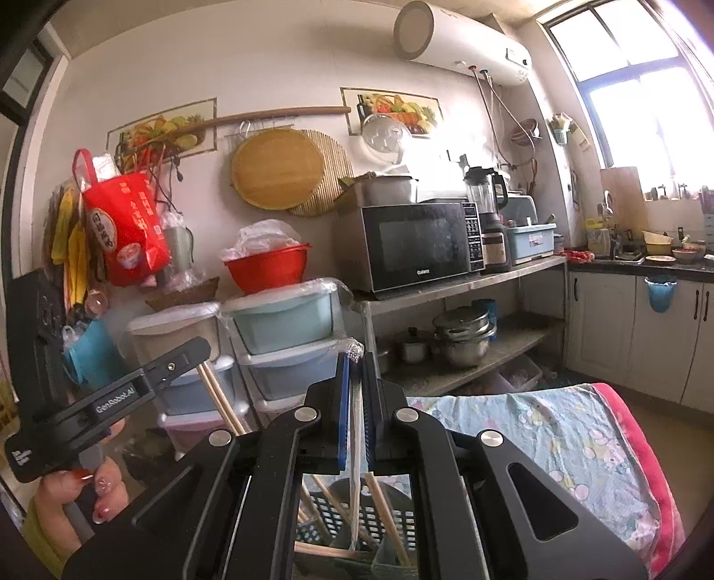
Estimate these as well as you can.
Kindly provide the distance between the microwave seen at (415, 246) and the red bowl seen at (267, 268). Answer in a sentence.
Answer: distance from the microwave seen at (415, 246) to the red bowl seen at (267, 268) is roughly 45.6 cm
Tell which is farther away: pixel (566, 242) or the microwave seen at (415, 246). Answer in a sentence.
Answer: Between pixel (566, 242) and the microwave seen at (415, 246), the one lying at greater depth is pixel (566, 242).
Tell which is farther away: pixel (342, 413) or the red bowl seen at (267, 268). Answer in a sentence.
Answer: Comparing how far pixel (342, 413) and the red bowl seen at (267, 268) are from the camera, the farther is the red bowl seen at (267, 268).
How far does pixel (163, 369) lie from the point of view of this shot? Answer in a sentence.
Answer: In this image, the depth of pixel (163, 369) is roughly 13.1 cm.
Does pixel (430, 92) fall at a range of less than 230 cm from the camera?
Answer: Yes
